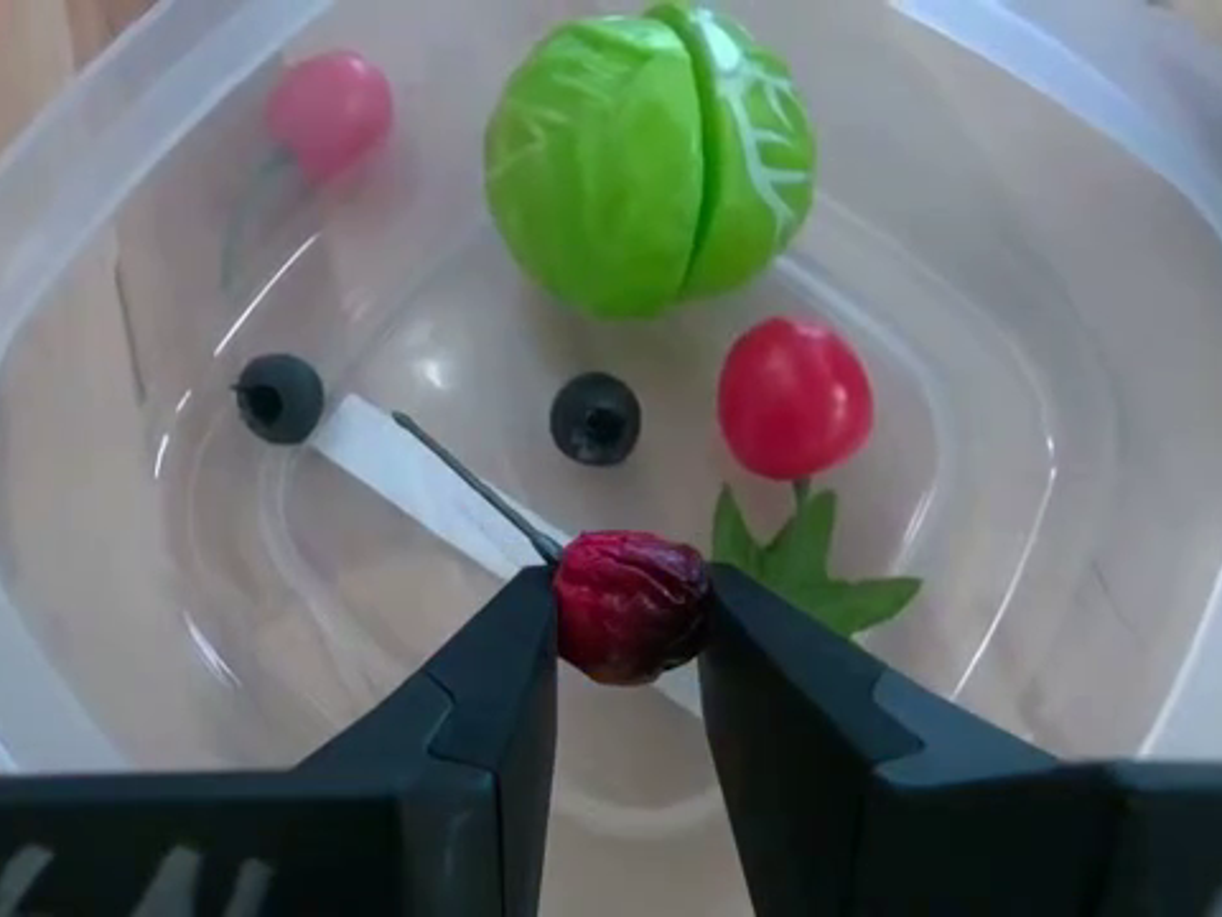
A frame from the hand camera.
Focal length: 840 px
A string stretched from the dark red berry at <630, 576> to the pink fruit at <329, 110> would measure 13.2 centimeters.
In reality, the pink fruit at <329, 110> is 2.6 centimeters wide.
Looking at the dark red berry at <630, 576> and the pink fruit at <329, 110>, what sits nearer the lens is the dark red berry.
